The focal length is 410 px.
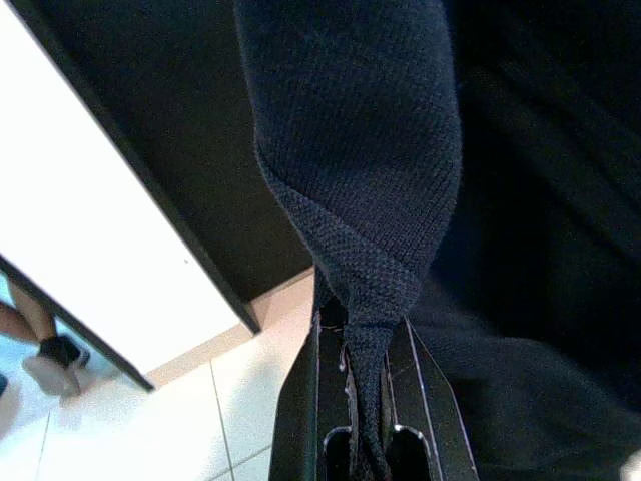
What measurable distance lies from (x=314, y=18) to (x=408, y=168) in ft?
0.111

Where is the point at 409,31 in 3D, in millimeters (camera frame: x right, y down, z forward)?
(17, -39, 75)

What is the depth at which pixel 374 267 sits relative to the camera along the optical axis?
0.079 m

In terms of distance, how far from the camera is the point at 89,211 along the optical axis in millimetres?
817

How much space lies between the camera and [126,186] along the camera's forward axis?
2.688 feet

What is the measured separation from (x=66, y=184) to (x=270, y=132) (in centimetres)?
84.7

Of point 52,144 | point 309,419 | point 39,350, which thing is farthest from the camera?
point 39,350

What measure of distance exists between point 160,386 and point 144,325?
22.1 centimetres

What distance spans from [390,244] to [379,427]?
34 millimetres

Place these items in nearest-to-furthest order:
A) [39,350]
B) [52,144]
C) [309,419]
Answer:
1. [309,419]
2. [52,144]
3. [39,350]

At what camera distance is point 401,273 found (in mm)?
79

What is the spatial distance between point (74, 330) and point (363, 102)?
3.449 ft

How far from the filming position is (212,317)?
1.044m

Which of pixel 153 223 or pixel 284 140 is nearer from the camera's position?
pixel 284 140

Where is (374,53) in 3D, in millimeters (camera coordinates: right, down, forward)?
(10, -35, 75)

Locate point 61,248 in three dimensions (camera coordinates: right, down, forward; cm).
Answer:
(-53.4, 1.8, 83.1)

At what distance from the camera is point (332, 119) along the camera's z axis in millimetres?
80

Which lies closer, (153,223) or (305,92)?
(305,92)

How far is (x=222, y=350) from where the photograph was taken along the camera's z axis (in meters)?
1.109

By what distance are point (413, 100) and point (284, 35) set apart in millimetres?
28

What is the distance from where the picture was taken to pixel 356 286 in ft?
0.257

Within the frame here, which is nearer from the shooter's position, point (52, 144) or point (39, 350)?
point (52, 144)

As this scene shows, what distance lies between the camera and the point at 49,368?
1.078 meters
